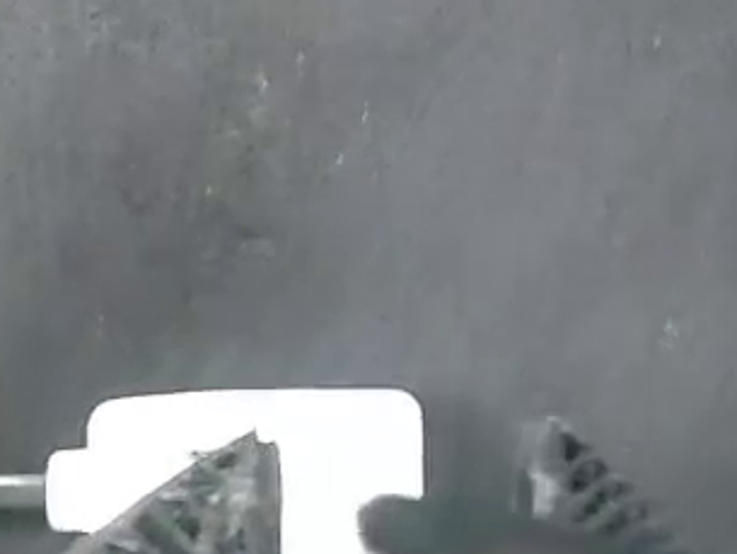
The depth at the point at column 105, row 93 is eighteen centimetres.
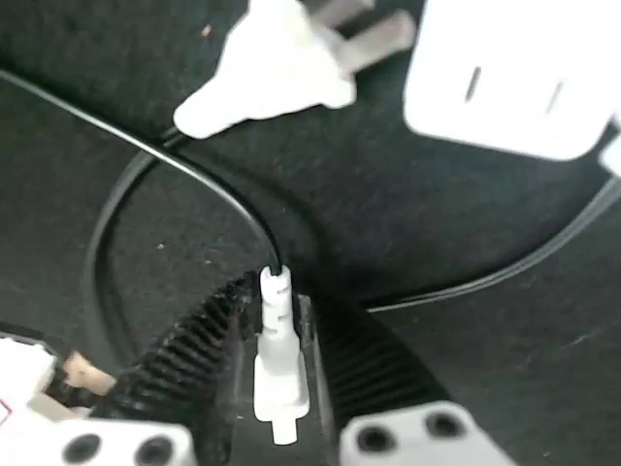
The depth at the point at column 72, row 133 is twelve centimetres.
